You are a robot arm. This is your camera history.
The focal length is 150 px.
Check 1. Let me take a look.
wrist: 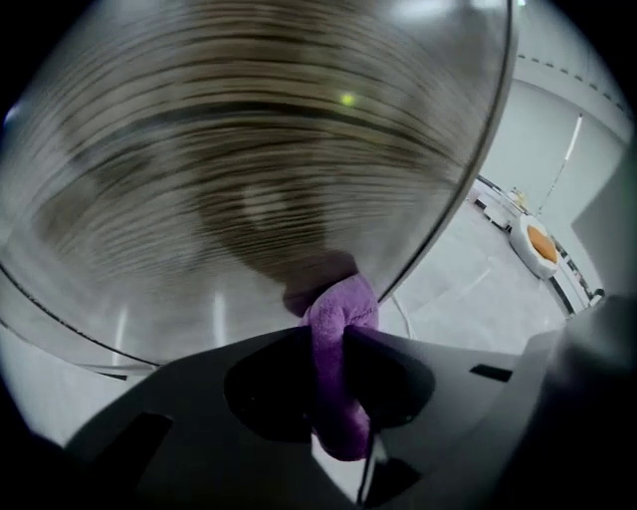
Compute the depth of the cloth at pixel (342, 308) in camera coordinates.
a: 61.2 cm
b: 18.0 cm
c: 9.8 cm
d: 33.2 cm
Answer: c: 9.8 cm
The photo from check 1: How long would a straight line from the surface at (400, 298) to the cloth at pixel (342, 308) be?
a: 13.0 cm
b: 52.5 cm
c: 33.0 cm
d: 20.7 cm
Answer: b: 52.5 cm
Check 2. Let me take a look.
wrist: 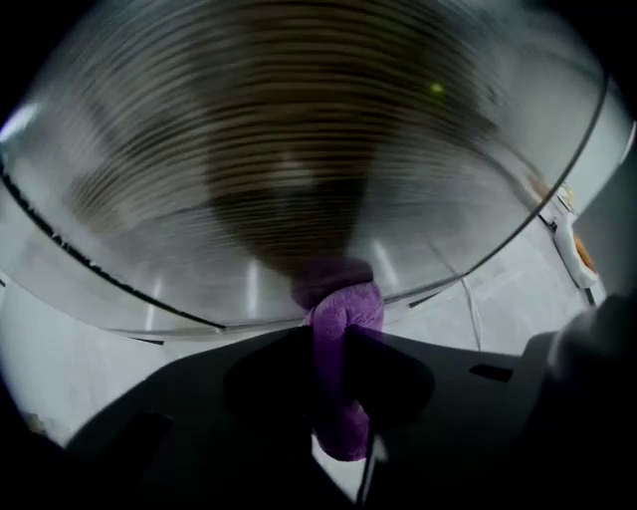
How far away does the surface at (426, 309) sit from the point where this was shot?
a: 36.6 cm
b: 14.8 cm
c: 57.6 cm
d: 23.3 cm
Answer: a: 36.6 cm
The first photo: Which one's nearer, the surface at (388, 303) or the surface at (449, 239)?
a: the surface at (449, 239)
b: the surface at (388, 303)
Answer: b: the surface at (388, 303)
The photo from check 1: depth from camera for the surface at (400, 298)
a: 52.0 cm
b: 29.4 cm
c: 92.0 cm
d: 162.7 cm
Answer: a: 52.0 cm
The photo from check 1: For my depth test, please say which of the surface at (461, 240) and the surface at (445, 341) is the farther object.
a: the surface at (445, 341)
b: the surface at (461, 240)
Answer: b: the surface at (461, 240)
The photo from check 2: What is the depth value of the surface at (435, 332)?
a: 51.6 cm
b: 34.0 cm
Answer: b: 34.0 cm
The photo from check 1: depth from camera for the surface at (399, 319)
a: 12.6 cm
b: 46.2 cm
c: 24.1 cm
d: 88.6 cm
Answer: b: 46.2 cm
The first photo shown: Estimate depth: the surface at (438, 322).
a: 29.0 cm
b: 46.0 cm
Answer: b: 46.0 cm
